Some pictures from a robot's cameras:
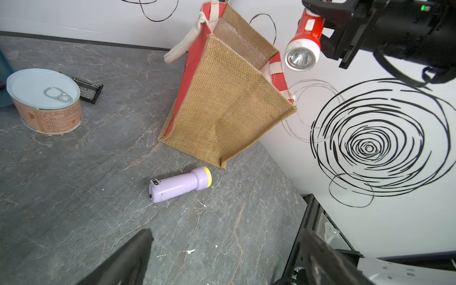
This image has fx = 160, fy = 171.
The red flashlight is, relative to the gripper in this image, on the right.
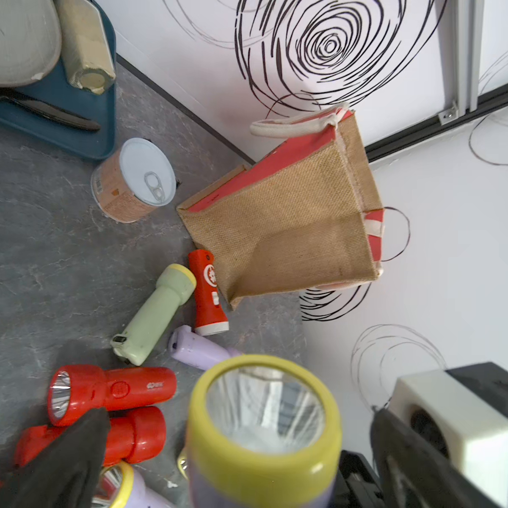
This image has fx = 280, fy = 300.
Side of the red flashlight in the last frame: left.
